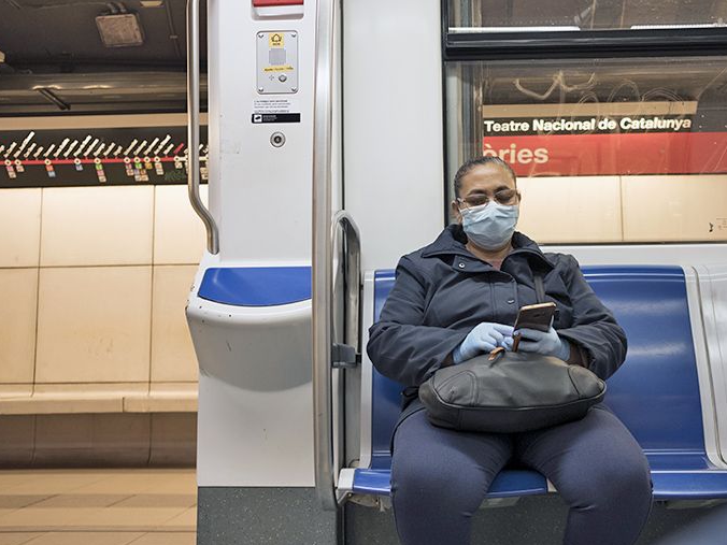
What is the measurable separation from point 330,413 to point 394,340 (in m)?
0.27

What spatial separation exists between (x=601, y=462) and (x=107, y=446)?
19.1ft

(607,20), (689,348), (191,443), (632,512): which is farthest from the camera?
(191,443)

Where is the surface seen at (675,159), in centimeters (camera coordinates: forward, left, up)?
(312, -122, 44)

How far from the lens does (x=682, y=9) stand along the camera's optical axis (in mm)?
3061

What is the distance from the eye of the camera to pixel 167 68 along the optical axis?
274 inches

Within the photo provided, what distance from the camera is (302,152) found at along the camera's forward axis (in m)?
2.79

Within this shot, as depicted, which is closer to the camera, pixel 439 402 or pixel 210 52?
pixel 439 402

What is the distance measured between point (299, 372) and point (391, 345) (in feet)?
1.94

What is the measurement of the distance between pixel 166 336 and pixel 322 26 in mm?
5403

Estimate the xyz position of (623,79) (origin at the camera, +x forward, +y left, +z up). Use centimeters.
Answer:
(312, -101, 75)

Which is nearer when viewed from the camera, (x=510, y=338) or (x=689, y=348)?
(x=510, y=338)

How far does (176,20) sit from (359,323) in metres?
4.19

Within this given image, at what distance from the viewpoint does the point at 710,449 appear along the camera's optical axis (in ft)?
8.14

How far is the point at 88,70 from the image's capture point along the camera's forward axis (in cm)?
707

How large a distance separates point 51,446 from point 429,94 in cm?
534

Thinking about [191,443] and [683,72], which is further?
[191,443]

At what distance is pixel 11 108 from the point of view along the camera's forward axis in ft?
24.1

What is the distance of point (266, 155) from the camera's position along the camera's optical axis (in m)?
2.81

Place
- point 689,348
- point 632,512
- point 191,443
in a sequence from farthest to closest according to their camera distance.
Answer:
point 191,443 → point 689,348 → point 632,512

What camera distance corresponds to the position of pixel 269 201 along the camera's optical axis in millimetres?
2805

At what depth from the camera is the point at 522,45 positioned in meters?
3.03

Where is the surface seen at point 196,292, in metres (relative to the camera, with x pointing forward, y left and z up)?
(2.64, 0.54, -0.07)
